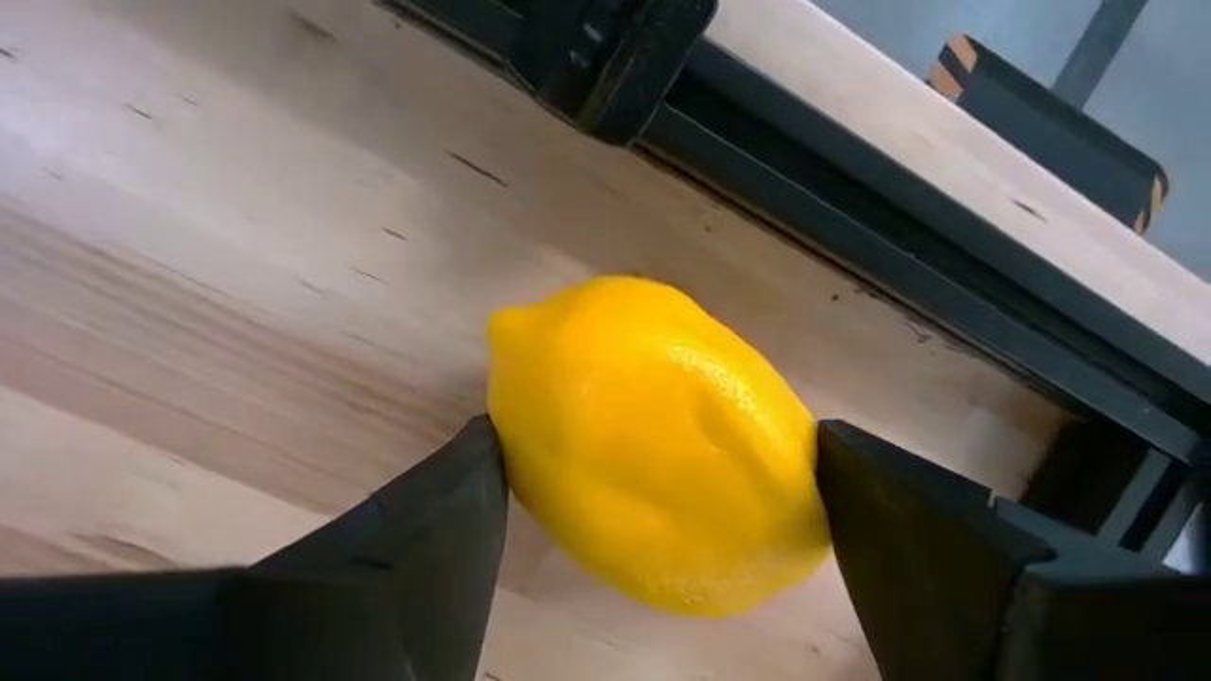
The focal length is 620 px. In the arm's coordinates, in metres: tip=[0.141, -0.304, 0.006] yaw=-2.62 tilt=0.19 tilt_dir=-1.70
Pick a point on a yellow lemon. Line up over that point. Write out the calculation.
Yellow lemon: at (651, 439)
Where the gripper would land: (680, 447)
Offset right in the picture: about -0.008 m
Offset up in the picture: about 0.008 m
Picture right, in the arm's axes = (cos(yaw), sin(yaw)) = (cos(-2.62), sin(-2.62)) = (-0.867, -0.498)
Picture up, in the arm's axes = (-sin(yaw), cos(yaw)) = (0.498, -0.867)
Move = offset right * picture right + offset up * picture up = -0.008 * (-0.867, -0.498) + 0.008 * (0.498, -0.867) = (0.011, -0.003) m
Target = tip + move = (0.141, -0.304) + (0.011, -0.003) = (0.152, -0.307) m
Distance to move = sqrt(0.011^2 + (-0.003)^2) = 0.011 m
Lined up before the move (within 0.02 m)? 0.011 < 0.02, so yes
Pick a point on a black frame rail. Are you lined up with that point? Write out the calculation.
Black frame rail: at (890, 226)
Where the gripper would land: (680, 447)
Offset right in the picture: about 0.042 m
Offset up in the picture: about 0.038 m
Picture right, in the arm's axes = (cos(yaw), sin(yaw)) = (cos(-2.62), sin(-2.62)) = (-0.867, -0.498)
Picture up, in the arm's axes = (-sin(yaw), cos(yaw)) = (0.498, -0.867)
Move = offset right * picture right + offset up * picture up = 0.042 * (-0.867, -0.498) + 0.038 * (0.498, -0.867) = (-0.017, -0.054) m
Target = tip + move = (0.141, -0.304) + (-0.017, -0.054) = (0.124, -0.358) m
Distance to move = sqrt((-0.017)^2 + (-0.054)^2) = 0.057 m
Lined up (within 0.02 m)? 0.057 >= 0.02, so no
